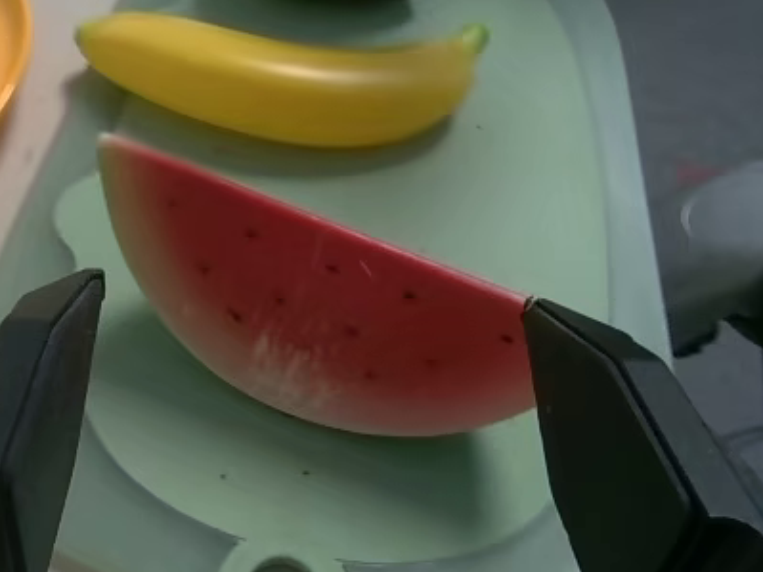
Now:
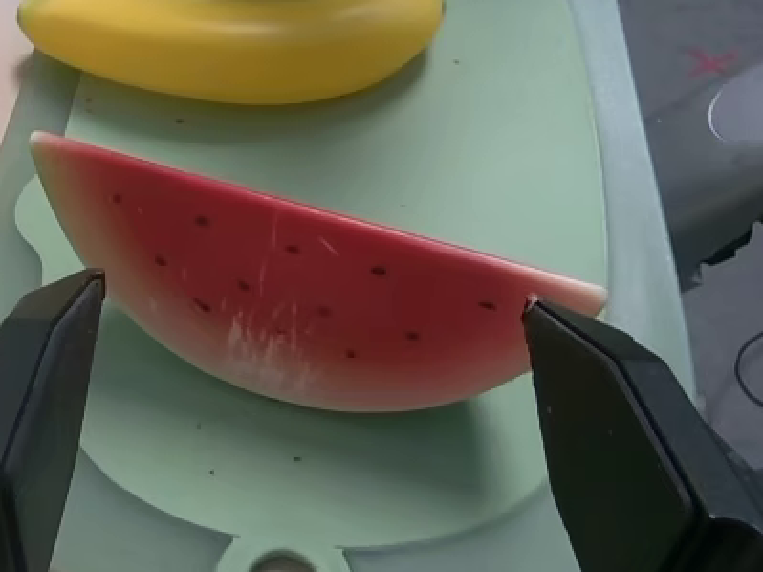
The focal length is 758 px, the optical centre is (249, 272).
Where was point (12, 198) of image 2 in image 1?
[52, 200]
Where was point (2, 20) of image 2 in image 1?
[57, 37]
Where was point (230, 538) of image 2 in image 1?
[236, 541]
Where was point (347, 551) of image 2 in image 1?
[347, 565]
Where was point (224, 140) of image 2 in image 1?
[258, 172]
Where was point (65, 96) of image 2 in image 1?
[111, 115]
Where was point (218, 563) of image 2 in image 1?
[222, 564]
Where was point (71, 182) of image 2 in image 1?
[132, 183]
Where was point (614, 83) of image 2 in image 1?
[624, 164]
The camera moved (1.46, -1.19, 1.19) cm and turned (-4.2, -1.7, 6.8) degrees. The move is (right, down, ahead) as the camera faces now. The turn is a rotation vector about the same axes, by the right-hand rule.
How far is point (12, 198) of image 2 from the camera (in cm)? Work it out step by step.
Match in image 1: (52, 200)
Lens distortion: small
With the camera's turn undone = (52, 200) rotated by (4.2, 1.7, -6.8) degrees = (64, 167)
Parallax in x = 64 - 12 = 52 px
Pixels from centre = 64 - 249 = -185 px
Depth = (focal length * move right - pixels from centre * move ahead) / parallax = (758 * 1.46 - (-185) * 1.19) / 52 = (1106.68 - (-220.15)) / 52 = 1326.83 / 52 = 25.5 cm
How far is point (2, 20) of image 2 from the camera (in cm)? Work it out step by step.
Match in image 1: (57, 37)
Lens distortion: small
With the camera's turn undone = (57, 37) rotated by (4.2, 1.7, -6.8) degrees = (46, 1)
Parallax in x = 46 - 2 = 44 px
Pixels from centre = 46 - 249 = -203 px
Depth = (focal length * move right - pixels from centre * move ahead) / parallax = (758 * 1.46 - (-203) * 1.19) / 44 = (1106.68 - (-241.57)) / 44 = 1348.25 / 44 = 30.6 cm
